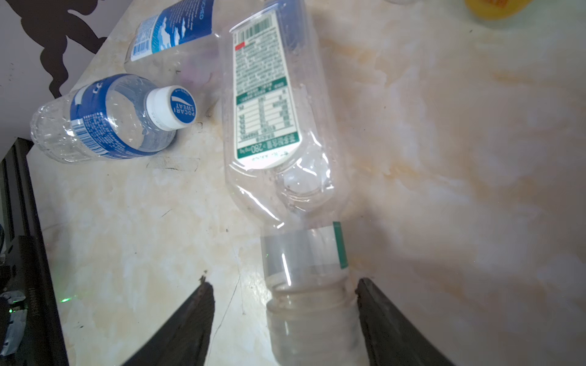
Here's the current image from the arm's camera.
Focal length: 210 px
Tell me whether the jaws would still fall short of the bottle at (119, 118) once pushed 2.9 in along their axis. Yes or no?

yes

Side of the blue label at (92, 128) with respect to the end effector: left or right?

left

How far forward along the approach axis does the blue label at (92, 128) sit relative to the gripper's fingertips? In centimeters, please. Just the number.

9.5

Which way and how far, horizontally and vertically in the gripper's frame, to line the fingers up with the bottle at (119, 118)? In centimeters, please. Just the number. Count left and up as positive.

(+12.2, +5.3)

